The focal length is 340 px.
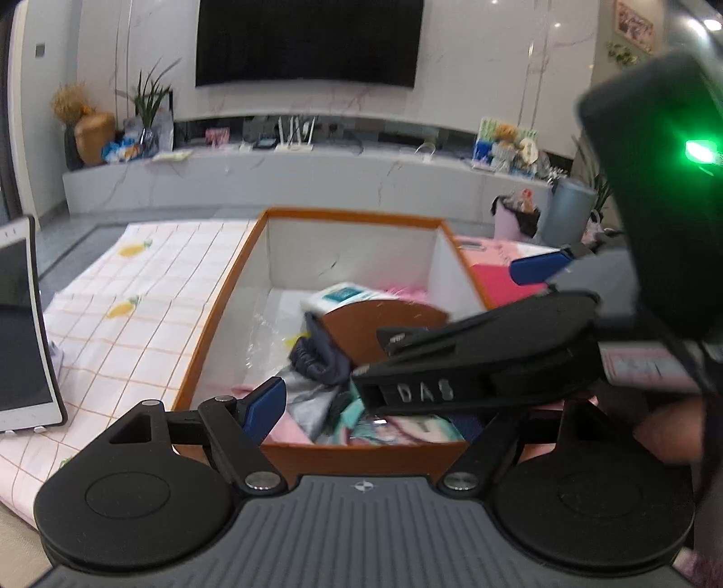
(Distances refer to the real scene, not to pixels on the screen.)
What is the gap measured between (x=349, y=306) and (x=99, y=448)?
0.26m

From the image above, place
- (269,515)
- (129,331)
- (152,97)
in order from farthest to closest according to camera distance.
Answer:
(152,97), (129,331), (269,515)

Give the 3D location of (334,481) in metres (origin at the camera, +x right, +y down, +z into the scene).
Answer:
(-0.006, 0.036, 0.061)

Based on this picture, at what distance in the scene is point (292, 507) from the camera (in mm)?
53

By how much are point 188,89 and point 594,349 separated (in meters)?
2.13

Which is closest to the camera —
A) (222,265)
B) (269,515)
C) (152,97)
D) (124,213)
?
(269,515)

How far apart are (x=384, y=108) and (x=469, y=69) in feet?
1.80

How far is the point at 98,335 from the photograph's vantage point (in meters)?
0.32

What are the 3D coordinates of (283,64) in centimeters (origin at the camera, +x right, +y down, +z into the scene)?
(-41.3, -121.9, 136.9)

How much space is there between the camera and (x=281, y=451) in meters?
0.15

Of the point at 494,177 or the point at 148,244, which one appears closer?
the point at 148,244

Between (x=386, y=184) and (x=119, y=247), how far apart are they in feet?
4.52

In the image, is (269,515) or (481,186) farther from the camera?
(481,186)

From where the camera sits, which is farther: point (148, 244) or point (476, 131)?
point (476, 131)

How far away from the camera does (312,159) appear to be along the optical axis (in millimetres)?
1551

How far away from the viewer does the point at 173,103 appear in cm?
147.9

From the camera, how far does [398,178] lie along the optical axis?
1629mm

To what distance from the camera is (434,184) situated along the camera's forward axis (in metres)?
1.65

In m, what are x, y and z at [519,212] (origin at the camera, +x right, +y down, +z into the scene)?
(0.714, -0.421, 1.392)

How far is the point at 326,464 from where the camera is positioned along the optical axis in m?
0.16

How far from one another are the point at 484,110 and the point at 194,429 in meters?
2.06

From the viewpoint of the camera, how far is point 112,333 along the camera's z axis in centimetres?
32.5

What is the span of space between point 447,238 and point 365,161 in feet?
4.52
